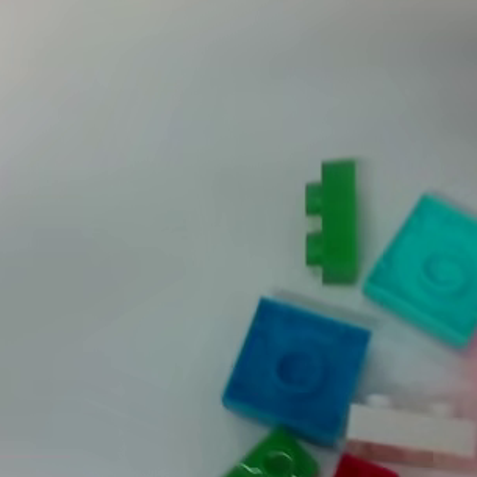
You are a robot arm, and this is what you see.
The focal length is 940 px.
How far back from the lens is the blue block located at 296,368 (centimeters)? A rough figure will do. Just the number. 25
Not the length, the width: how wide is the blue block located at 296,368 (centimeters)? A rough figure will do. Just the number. 3
